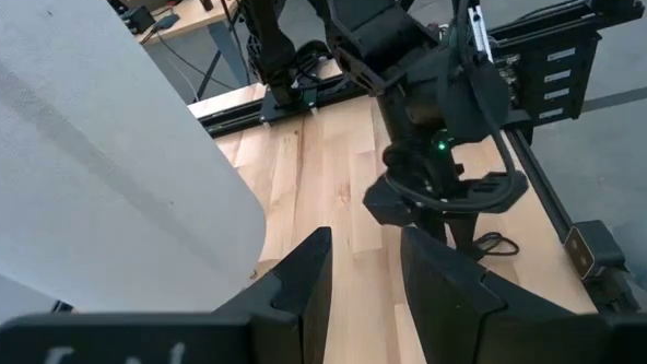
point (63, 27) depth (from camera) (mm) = 165
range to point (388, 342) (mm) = 393
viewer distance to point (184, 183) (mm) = 235
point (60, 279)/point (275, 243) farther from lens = point (275, 243)
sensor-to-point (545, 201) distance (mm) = 436
